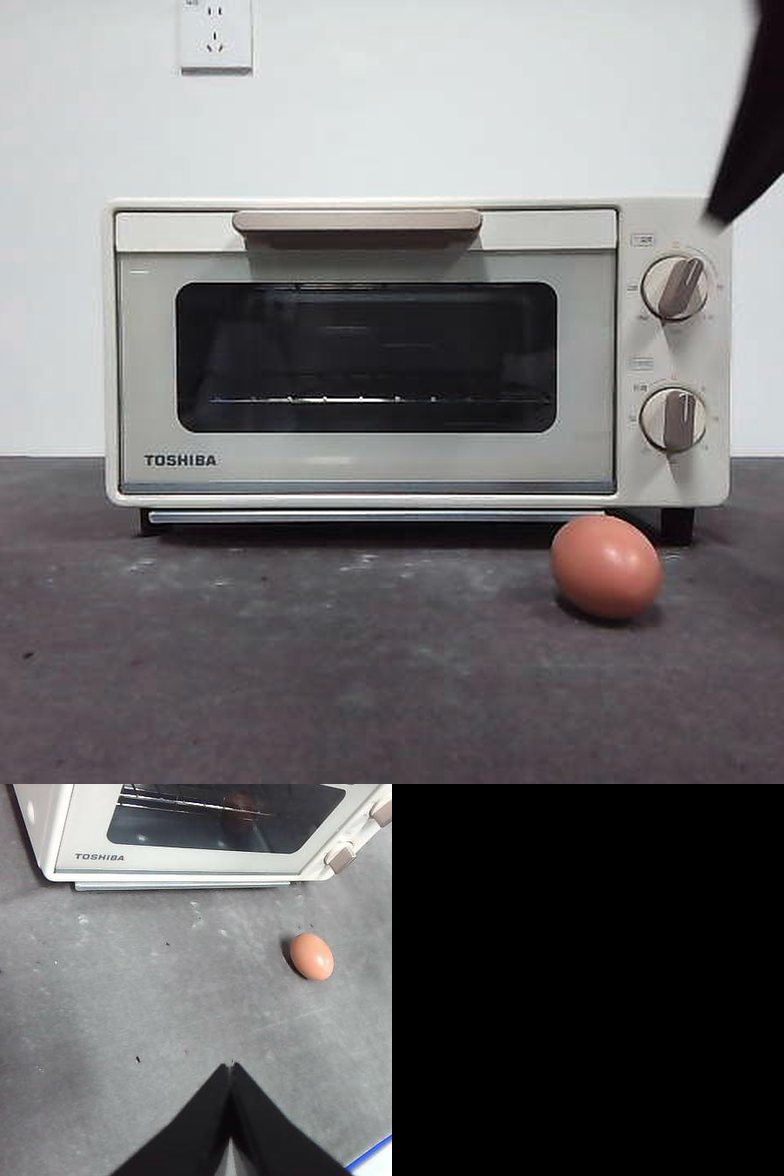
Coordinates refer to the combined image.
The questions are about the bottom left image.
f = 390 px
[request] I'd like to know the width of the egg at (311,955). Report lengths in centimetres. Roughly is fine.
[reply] Roughly 6 centimetres.
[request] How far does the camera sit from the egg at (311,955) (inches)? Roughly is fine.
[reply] Roughly 18 inches.
